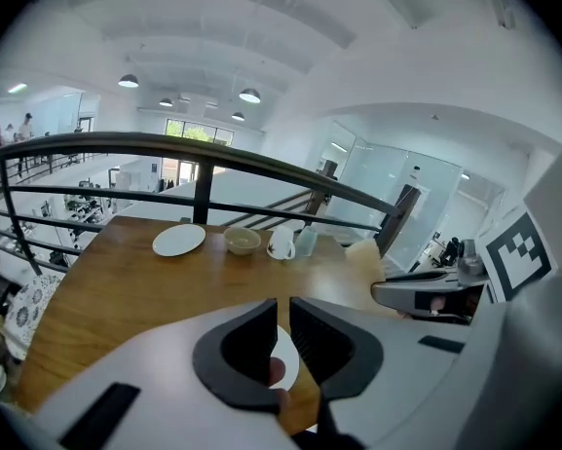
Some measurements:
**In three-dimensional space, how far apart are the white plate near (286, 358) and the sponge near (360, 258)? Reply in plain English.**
A string stretched from the white plate near (286, 358) to the sponge near (360, 258) would measure 0.7 feet.

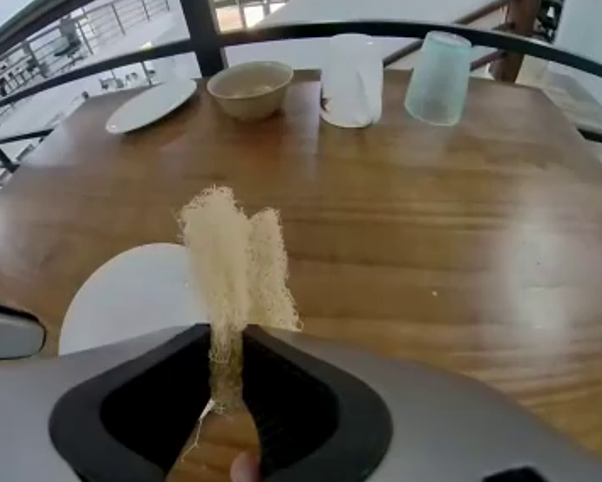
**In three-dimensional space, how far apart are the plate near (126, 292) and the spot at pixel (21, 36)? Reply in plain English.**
A string stretched from the plate near (126, 292) to the spot at pixel (21, 36) would measure 2.8 feet.

